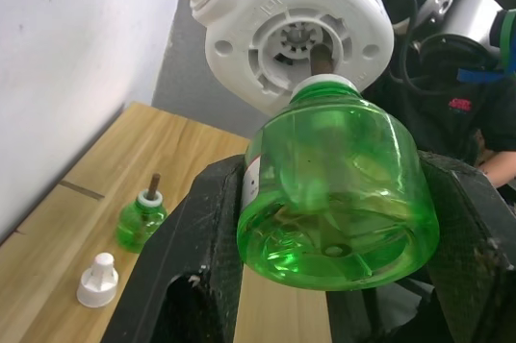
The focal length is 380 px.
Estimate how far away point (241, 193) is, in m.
0.082
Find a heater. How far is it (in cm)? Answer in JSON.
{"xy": [288, 12], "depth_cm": 11.0}
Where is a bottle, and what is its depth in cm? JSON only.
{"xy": [328, 194], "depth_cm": 6.6}
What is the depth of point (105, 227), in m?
0.345
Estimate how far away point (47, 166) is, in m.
0.396
